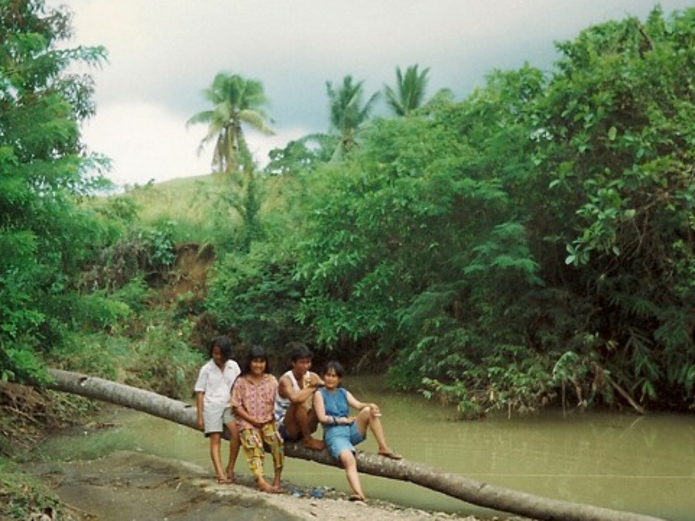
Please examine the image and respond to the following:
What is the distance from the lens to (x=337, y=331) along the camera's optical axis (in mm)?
16563

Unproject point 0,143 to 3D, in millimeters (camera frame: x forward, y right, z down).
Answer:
(8488, -3746, -1265)

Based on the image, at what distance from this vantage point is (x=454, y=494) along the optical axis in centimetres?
715

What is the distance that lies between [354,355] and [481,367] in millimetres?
6640

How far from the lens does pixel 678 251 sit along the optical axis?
12968 mm

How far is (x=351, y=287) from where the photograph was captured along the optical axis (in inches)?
674

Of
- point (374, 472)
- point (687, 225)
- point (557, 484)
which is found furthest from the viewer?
point (687, 225)

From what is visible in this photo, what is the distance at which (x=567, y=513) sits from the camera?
6.84m

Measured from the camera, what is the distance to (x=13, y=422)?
10.6m

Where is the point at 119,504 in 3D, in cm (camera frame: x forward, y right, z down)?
(703, -205, 219)

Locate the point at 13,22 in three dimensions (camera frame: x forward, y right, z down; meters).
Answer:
(16.29, -6.89, -4.92)

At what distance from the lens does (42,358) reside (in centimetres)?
1225

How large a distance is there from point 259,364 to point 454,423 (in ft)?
21.7

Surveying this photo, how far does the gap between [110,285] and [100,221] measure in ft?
45.7

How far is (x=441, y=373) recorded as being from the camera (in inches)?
578

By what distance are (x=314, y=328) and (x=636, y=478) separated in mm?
10026

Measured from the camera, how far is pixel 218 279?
20.0 meters

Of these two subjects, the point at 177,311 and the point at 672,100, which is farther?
the point at 177,311

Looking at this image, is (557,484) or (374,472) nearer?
(374,472)

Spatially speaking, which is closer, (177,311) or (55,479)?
(55,479)

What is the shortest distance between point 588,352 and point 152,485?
802 centimetres

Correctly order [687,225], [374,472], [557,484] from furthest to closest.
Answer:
[687,225]
[557,484]
[374,472]

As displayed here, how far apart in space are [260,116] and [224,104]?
1.80 meters
